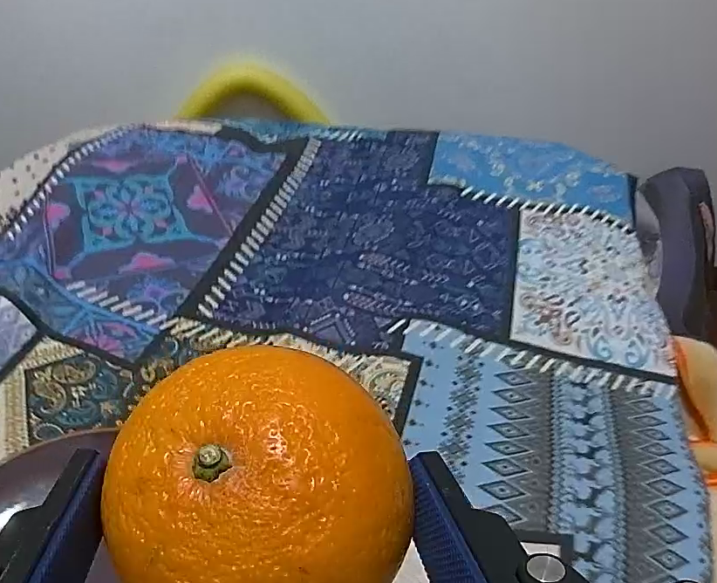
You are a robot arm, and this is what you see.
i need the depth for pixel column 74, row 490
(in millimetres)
84 millimetres
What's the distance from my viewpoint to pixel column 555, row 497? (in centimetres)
24.0 centimetres
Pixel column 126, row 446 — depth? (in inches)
3.7 inches
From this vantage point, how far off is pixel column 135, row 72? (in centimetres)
113.8 centimetres
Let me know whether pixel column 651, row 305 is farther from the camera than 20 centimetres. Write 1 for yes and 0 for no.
1
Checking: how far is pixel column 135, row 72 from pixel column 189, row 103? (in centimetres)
16.0 centimetres
